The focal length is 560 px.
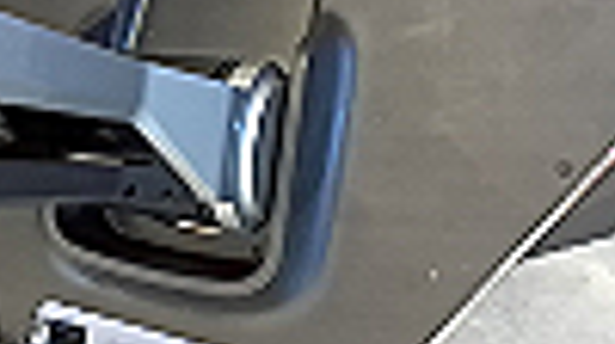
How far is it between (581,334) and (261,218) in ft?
1.50

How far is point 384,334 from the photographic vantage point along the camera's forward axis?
0.39 meters

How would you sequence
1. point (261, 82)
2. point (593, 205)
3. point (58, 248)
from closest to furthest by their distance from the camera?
point (261, 82) < point (593, 205) < point (58, 248)

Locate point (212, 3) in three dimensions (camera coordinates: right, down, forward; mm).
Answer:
(-87, -155, 498)

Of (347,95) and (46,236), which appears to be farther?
(46,236)

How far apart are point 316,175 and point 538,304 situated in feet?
1.29

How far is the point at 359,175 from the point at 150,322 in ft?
0.69

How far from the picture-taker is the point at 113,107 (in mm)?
261

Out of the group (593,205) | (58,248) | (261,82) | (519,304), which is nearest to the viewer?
(261,82)

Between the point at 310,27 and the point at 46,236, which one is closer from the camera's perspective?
the point at 310,27

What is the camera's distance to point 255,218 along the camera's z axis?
1.205ft

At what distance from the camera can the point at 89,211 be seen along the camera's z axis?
1.633 ft

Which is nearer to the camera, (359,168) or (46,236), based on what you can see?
(359,168)

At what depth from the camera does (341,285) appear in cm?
39.6

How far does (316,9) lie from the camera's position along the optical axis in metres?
0.43

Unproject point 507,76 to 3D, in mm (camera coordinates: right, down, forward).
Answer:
(135, -65, 393)

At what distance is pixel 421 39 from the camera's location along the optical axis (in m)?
0.41

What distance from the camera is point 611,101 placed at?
0.38 meters

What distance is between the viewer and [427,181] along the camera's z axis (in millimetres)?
393

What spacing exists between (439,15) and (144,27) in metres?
0.27

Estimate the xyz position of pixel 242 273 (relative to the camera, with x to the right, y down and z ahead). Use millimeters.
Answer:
(-48, 75, 410)

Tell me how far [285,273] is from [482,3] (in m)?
0.24

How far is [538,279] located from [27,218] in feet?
1.81
